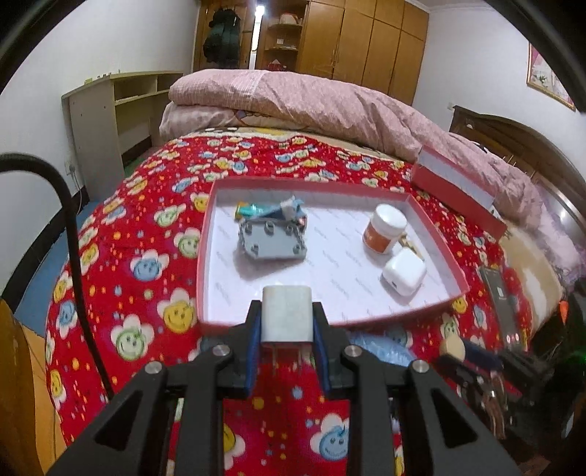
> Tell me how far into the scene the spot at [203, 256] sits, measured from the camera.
0.180 meters
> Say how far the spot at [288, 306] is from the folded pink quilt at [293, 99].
0.734 meters
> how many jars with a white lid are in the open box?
There is one jar with a white lid in the box.
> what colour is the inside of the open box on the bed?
The inside of the box is white.
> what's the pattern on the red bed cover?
Cartoon-like flowers and small dots
